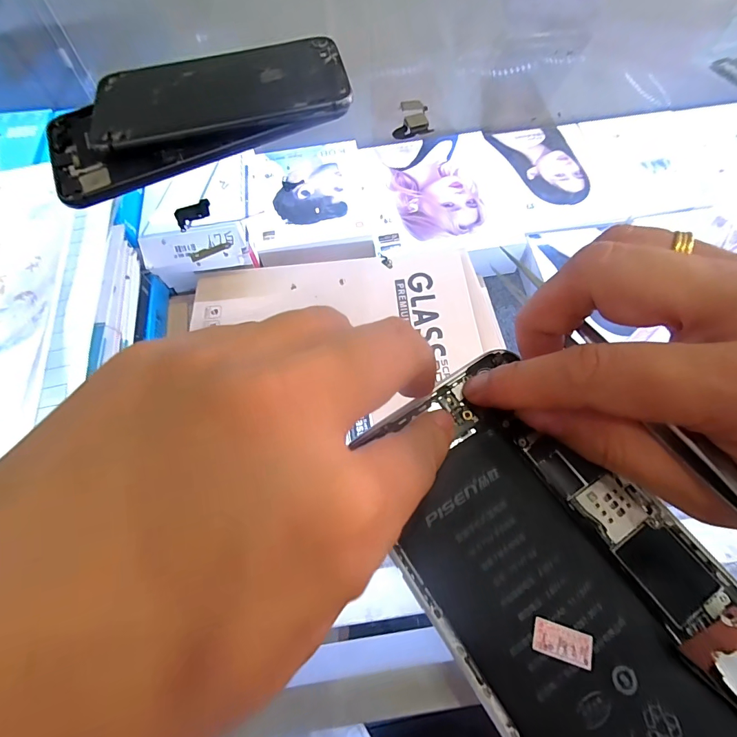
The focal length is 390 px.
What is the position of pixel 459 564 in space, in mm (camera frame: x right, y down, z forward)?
(27, 59, 118)

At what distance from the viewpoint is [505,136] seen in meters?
0.56

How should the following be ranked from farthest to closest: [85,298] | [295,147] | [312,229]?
[295,147], [312,229], [85,298]

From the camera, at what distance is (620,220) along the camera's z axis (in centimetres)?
47.7

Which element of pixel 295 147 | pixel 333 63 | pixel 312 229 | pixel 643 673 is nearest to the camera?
pixel 643 673

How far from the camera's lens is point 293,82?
210mm

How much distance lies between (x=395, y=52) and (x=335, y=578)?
0.79m

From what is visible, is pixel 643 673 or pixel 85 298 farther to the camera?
pixel 85 298

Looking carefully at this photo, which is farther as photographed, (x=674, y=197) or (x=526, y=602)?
(x=674, y=197)

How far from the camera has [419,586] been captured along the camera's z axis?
11.5 centimetres

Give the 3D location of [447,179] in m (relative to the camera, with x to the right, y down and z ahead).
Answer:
(0.102, -0.244, 0.507)

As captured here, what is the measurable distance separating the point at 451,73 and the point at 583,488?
698mm

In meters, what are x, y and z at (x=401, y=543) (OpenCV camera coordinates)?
(0.010, 0.054, 0.121)

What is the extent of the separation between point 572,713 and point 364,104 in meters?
0.69

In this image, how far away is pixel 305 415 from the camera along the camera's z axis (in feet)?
0.22

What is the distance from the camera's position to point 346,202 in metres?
0.48

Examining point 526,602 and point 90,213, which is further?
point 90,213

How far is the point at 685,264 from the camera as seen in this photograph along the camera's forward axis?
0.320 ft

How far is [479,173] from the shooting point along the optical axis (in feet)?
1.66

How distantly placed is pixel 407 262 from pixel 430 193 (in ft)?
0.45

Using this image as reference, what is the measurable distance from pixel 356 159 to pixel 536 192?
23.6 centimetres

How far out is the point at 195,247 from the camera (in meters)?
0.40

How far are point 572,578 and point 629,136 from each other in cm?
63.8
